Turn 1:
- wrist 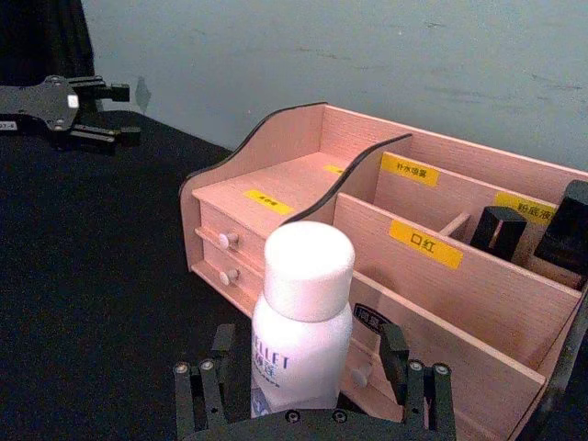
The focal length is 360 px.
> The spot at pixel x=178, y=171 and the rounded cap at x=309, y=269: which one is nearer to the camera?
The rounded cap at x=309, y=269
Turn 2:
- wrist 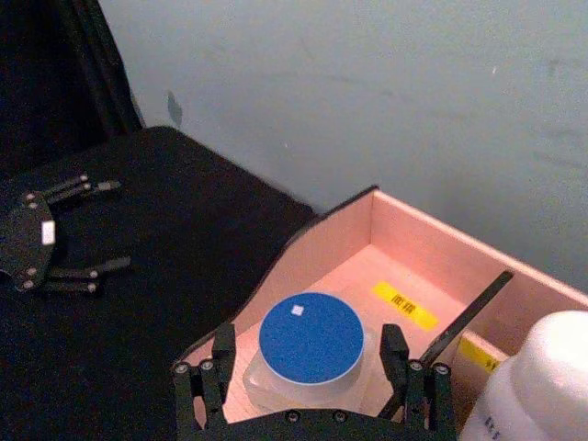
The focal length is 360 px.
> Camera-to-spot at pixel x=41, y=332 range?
Around 14.6 inches
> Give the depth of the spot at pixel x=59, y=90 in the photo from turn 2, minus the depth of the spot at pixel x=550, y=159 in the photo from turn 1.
16.2 inches
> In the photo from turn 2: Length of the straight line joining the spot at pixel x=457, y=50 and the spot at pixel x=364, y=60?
Around 3.4 inches
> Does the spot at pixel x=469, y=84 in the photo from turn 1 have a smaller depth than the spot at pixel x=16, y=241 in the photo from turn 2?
No
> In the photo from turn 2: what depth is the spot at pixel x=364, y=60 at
Around 12.5 inches
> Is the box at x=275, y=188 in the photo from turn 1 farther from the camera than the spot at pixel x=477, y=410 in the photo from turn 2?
Yes
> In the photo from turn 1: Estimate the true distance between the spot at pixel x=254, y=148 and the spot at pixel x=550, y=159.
Around 11.2 inches
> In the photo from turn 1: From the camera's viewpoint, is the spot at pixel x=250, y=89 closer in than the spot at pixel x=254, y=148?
No
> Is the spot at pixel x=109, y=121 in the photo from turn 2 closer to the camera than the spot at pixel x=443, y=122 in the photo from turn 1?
No
